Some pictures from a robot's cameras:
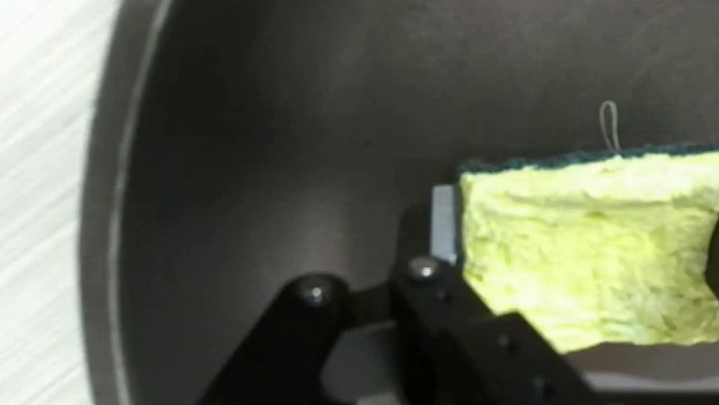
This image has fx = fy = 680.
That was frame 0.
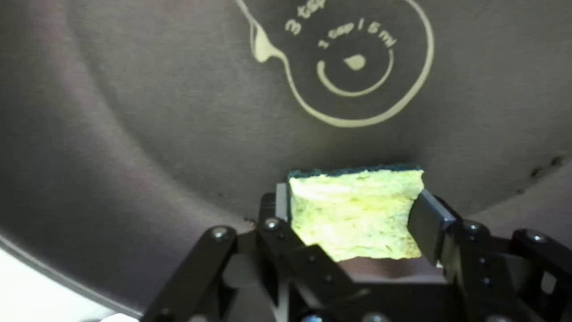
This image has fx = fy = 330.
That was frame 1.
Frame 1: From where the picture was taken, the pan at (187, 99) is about 146 mm away.
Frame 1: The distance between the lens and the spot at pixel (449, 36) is 123 mm.
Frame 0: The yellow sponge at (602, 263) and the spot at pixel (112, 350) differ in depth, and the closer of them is the yellow sponge at (602, 263).
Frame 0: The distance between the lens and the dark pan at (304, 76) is 163 mm.
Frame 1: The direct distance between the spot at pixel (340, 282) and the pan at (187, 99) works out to 103 mm.
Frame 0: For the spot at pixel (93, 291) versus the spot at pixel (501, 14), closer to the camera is the spot at pixel (501, 14).
